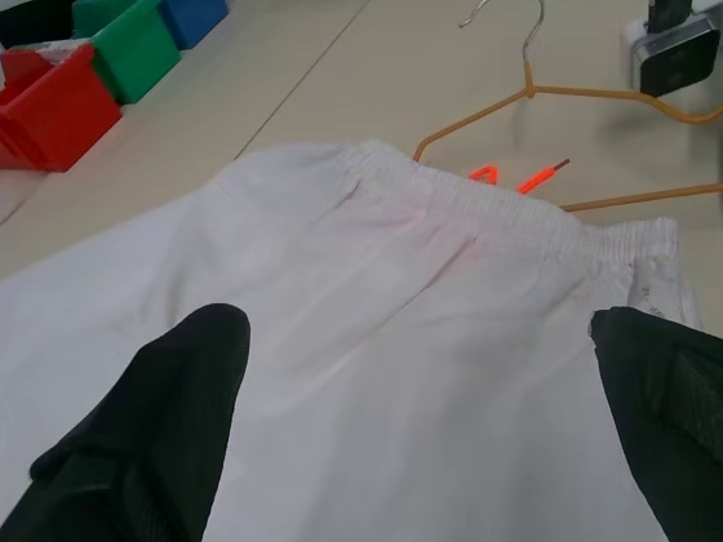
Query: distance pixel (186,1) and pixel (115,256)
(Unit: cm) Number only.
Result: 40.2
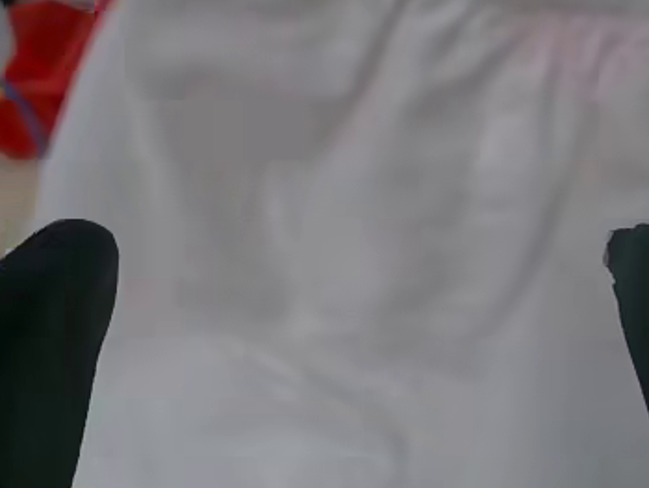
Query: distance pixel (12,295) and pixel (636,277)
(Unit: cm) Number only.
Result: 7.4
